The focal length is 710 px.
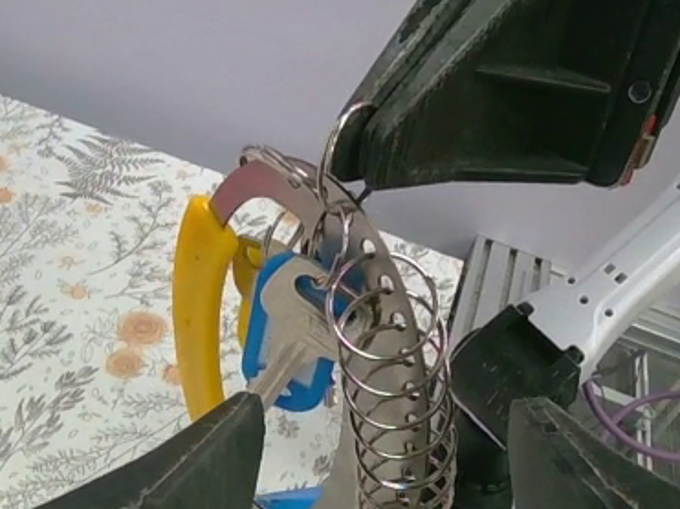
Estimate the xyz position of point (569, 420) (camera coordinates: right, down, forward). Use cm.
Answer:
(4.0, 2.9, 12.1)

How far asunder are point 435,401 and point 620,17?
10.5 centimetres

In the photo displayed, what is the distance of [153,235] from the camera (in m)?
0.693

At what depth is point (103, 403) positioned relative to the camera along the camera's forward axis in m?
0.535

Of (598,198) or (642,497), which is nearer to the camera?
(642,497)

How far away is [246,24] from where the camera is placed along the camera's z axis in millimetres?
755

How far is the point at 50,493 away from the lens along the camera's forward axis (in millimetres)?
472

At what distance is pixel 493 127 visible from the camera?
0.552 feet

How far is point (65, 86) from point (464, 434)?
621 mm

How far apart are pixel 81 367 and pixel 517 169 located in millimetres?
465

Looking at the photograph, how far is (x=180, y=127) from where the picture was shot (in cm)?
84.2

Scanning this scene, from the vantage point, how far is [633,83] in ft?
0.587

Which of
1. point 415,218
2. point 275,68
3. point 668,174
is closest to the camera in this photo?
point 668,174

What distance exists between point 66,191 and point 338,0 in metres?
0.320

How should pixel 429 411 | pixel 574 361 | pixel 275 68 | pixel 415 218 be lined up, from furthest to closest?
1. pixel 415 218
2. pixel 275 68
3. pixel 574 361
4. pixel 429 411

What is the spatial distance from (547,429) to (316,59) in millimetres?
678

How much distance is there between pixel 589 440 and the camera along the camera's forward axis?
0.109 meters

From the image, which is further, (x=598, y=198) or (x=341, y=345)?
(x=598, y=198)

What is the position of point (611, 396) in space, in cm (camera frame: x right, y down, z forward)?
(26.4, 13.8, 66.6)

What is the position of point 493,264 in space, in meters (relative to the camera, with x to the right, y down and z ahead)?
(0.167, 0.011, 0.766)

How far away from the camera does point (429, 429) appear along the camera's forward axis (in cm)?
14.2

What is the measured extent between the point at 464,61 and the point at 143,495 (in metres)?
0.102

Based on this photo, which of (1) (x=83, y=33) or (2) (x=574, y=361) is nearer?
(2) (x=574, y=361)
